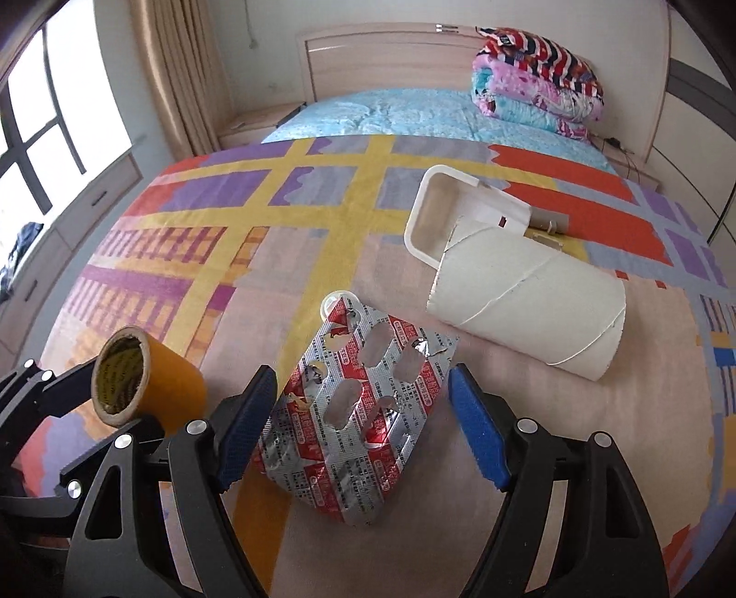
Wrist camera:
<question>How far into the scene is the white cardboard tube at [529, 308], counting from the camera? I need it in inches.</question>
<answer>3.7 inches</answer>
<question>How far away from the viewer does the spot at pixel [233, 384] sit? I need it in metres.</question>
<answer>0.111 metres</answer>
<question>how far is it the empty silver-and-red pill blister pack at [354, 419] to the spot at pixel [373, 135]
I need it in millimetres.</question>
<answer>234 millimetres</answer>
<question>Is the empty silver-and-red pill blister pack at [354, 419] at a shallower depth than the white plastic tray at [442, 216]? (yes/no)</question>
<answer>yes</answer>
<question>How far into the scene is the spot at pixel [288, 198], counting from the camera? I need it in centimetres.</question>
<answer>18.3 centimetres</answer>
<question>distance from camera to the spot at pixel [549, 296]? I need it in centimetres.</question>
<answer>9.2 centimetres</answer>
